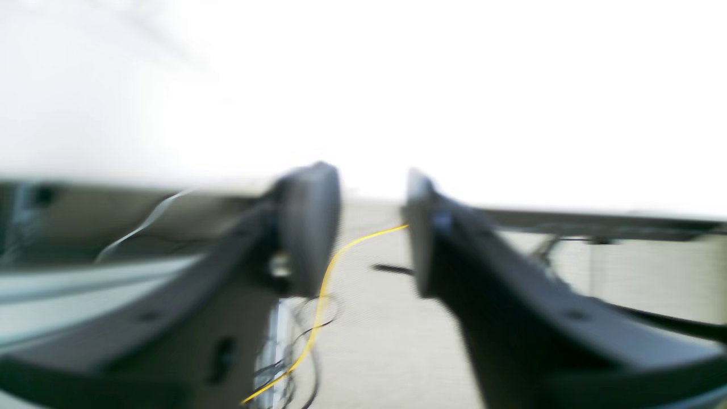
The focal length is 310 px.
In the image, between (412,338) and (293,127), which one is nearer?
(293,127)

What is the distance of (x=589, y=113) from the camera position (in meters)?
0.156

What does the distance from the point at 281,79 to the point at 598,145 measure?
0.536 ft

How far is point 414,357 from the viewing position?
2.530 ft

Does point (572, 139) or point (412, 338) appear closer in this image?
point (572, 139)

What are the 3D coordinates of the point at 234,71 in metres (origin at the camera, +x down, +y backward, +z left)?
(-0.068, -0.159, 0.066)

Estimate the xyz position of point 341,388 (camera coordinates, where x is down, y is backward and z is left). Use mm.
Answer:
(443, -751, 56)

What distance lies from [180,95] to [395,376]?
2.594 feet

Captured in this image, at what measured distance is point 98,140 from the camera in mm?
158

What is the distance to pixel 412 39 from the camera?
0.159m

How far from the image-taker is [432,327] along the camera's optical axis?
780 millimetres

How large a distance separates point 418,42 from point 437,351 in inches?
30.57

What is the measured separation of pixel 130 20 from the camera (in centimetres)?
16.1

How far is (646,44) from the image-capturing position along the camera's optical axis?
0.158 metres

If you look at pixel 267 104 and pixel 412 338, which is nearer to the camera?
pixel 267 104

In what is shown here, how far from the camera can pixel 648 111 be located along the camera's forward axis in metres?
0.156

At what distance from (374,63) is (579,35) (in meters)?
0.107
